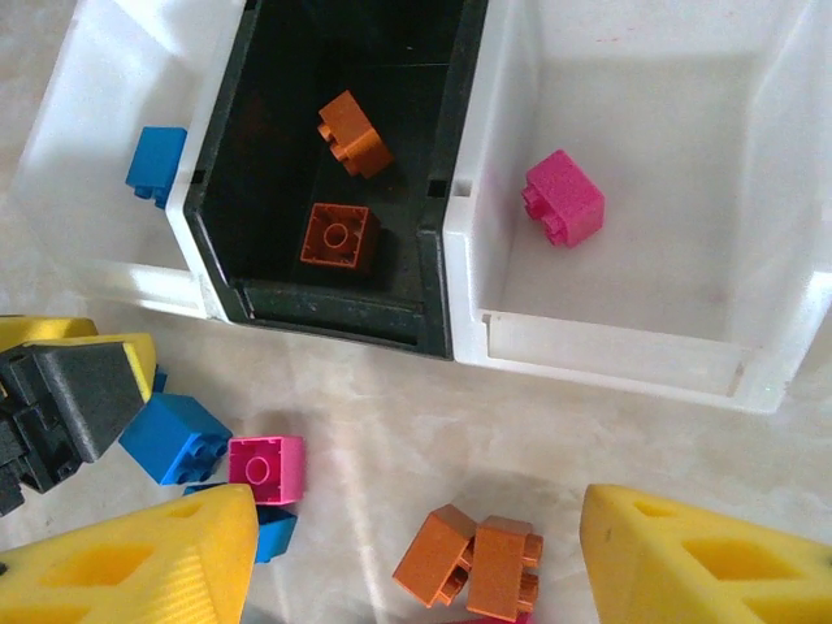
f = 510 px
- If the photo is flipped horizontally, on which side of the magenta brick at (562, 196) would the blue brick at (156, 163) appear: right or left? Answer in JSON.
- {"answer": "right"}
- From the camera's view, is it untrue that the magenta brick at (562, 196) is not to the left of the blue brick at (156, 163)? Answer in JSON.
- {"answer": "no"}
